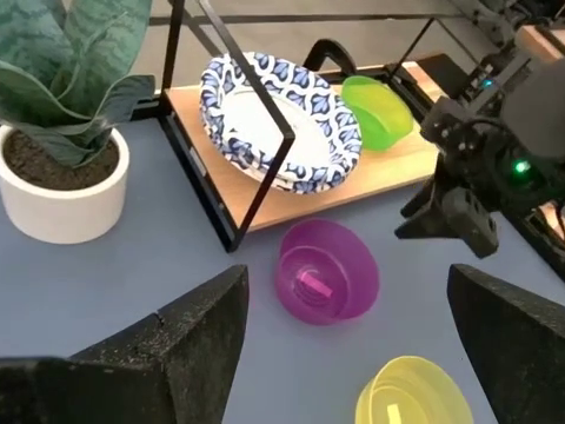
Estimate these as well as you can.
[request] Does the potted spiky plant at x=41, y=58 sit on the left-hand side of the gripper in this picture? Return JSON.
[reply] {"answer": true}
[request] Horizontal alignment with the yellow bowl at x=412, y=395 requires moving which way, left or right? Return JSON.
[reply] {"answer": "right"}
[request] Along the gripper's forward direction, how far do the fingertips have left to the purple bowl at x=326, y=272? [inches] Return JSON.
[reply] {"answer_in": 11.9}
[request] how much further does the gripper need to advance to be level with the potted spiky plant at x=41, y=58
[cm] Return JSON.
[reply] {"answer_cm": 16.8}
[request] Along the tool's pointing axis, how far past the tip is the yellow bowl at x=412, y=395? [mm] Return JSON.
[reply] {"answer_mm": 201}
